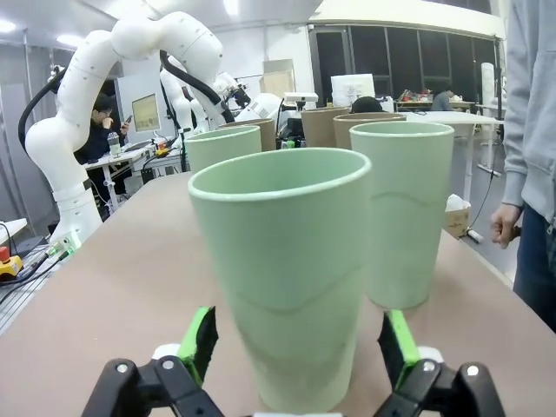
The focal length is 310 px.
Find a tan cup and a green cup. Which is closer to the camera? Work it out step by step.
Tan cup: at (340, 121), depth ≈ 33.3 cm
Green cup: at (282, 215), depth ≈ 11.3 cm
Depths: 11.3 < 33.3
Closer to the camera: green cup
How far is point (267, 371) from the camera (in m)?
0.167
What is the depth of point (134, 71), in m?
5.291
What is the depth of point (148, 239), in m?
0.502
